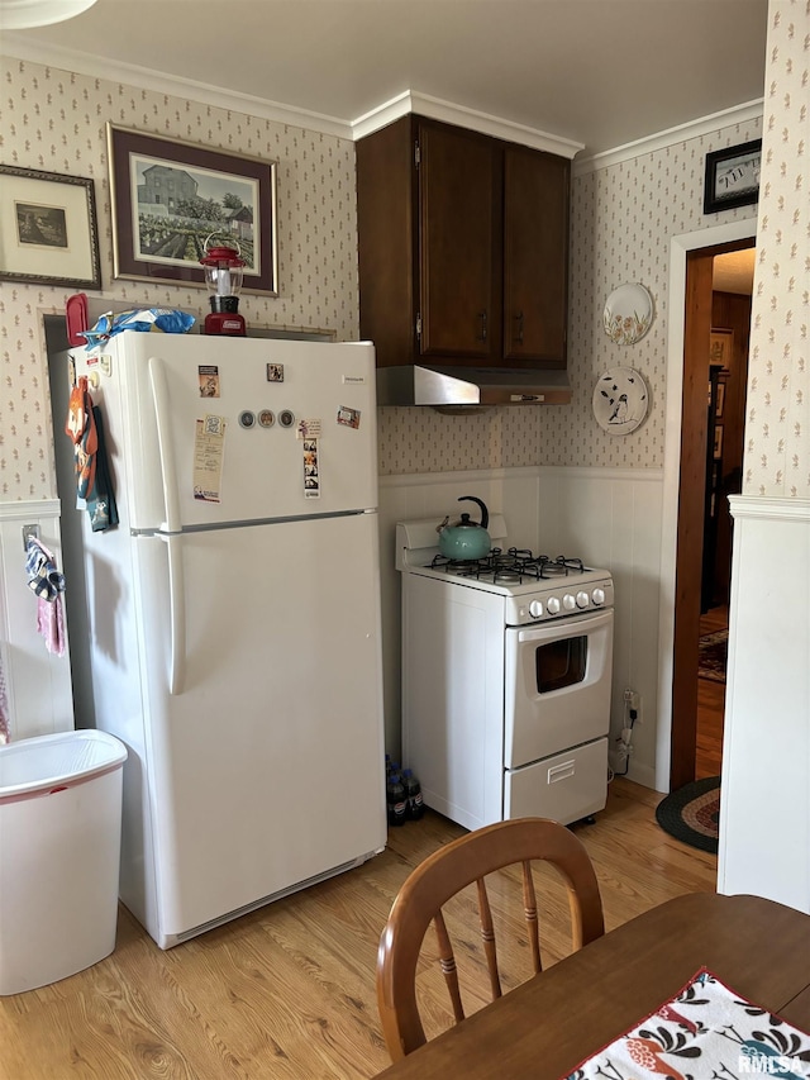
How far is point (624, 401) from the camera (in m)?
3.22
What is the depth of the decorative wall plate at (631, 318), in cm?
315.4
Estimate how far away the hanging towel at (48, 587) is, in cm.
231.4
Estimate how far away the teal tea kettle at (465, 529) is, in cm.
300.2
